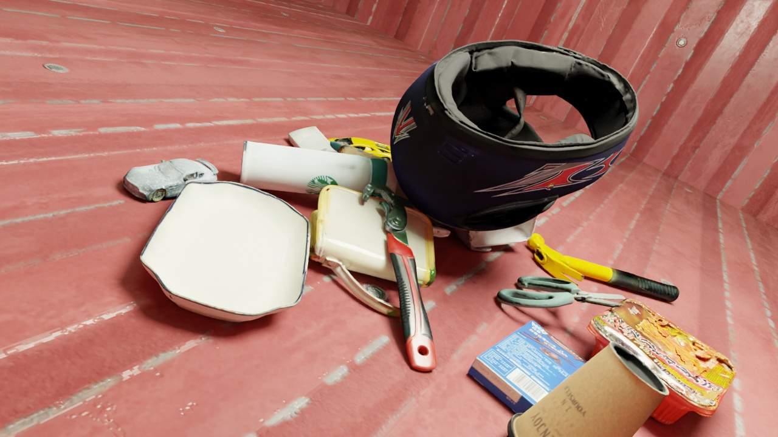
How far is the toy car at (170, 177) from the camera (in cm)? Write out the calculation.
Opposite edges: (125, 189), (216, 168)
True span across the view ~ 11.8 cm
Span in pixels = sqrt((216 - 125)**2 + (189 - 168)**2) = 93 px
Focal length ~ 560 px
Depth = focal length * true span / span in pixels = 560 * 11.8 / 93 = 71.1 cm
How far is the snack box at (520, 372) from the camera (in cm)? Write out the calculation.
Opposite edges: (491, 392), (556, 339)
True span across the view ~ 9.8 cm
Span in pixels = sqrt((556 - 491)**2 + (392 - 339)**2) = 84 px
Depth = focal length * true span / span in pixels = 560 * 9.8 / 84 = 65.3 cm
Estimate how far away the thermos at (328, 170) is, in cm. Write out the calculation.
Opposite edges: (241, 163), (396, 183)
True span across the view ~ 22.8 cm
Span in pixels = sqrt((396 - 241)**2 + (183 - 163)**2) = 156 px
Depth = focal length * true span / span in pixels = 560 * 22.8 / 156 = 81.8 cm
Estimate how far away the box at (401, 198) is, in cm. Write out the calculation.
Opposite edges: (333, 141), (413, 207)
True span across the view ~ 17.0 cm
Span in pixels = sqrt((413 - 333)**2 + (207 - 141)**2) = 104 px
Depth = focal length * true span / span in pixels = 560 * 17.0 / 104 = 91.5 cm
